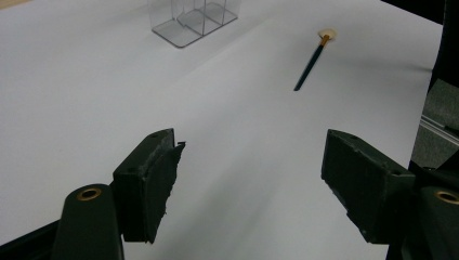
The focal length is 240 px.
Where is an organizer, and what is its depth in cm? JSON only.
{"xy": [189, 22], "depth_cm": 28.8}
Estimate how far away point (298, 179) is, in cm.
22.3
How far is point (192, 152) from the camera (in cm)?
22.3
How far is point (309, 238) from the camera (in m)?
0.193
